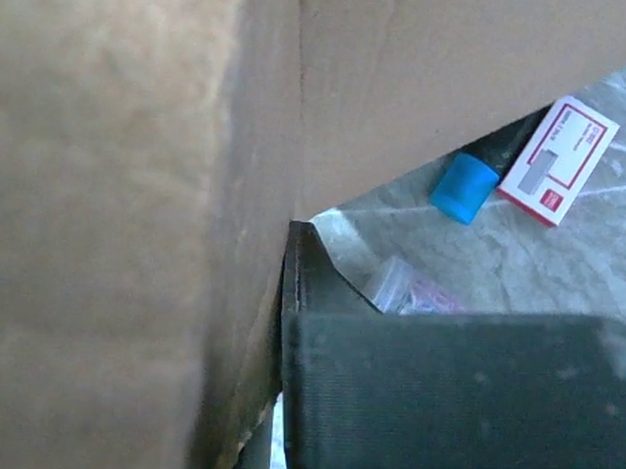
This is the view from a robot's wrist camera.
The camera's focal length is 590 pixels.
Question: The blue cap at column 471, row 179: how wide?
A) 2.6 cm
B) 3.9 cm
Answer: A) 2.6 cm

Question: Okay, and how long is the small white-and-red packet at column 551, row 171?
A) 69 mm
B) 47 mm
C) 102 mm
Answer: A) 69 mm

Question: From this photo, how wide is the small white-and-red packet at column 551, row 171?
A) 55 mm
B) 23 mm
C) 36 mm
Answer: C) 36 mm

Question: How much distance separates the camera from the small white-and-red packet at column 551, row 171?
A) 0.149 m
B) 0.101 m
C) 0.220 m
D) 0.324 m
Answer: D) 0.324 m

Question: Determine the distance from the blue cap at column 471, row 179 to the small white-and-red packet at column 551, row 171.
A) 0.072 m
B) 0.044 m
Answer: B) 0.044 m

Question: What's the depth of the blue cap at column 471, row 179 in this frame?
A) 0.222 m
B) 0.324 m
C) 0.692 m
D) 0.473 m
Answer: B) 0.324 m

